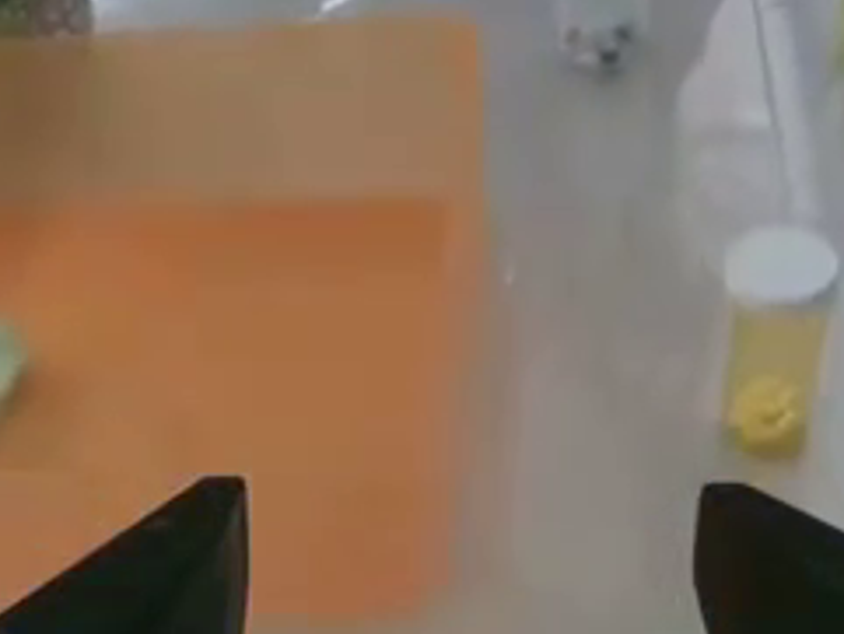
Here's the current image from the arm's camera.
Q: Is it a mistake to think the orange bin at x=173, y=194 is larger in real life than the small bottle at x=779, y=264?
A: no
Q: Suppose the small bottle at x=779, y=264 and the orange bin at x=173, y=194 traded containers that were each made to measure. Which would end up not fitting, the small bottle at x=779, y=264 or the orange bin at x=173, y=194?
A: the orange bin
